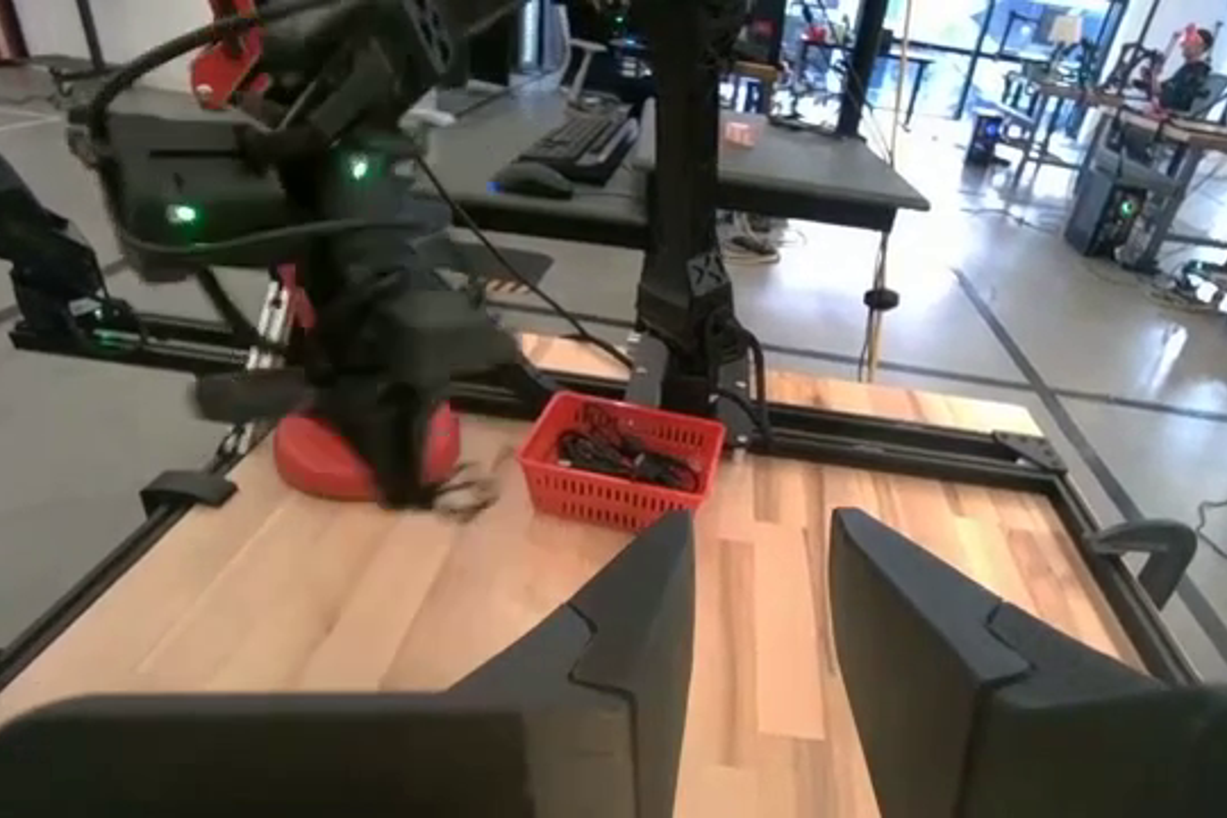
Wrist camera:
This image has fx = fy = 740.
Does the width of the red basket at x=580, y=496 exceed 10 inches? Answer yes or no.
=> no
